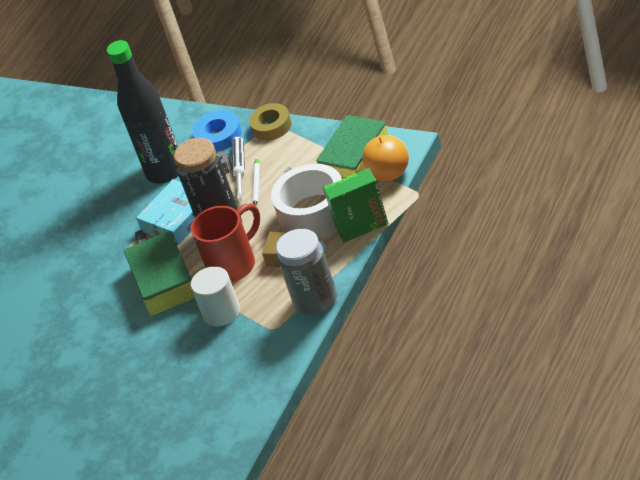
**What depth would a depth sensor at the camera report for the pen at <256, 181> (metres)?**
Around 2.91 m.

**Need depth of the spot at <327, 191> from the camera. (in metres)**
The spot at <327, 191> sits about 2.75 m away.

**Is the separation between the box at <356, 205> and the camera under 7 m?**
Yes.

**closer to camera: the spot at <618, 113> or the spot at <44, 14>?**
The spot at <618, 113> is the nearer one.

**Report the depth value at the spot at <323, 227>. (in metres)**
Approximately 2.80 m.

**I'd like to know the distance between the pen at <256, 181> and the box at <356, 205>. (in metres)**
It comes to 0.21 m.

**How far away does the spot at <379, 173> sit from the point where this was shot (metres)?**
It's roughly 2.83 m from the lens.

